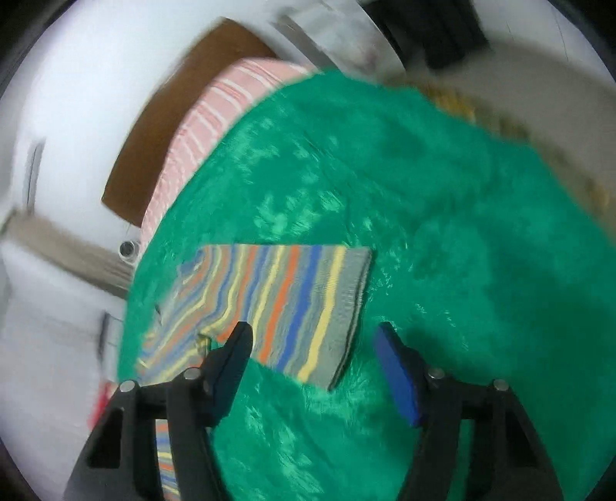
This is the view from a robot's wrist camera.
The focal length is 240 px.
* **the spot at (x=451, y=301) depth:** 13.1 cm
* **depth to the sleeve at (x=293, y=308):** 21.7 cm
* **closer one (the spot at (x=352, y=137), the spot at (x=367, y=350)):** The spot at (x=367, y=350)
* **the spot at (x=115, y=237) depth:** 186.8 cm
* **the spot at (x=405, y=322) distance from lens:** 14.7 cm
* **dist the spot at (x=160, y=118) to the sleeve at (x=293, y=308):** 182.7 cm
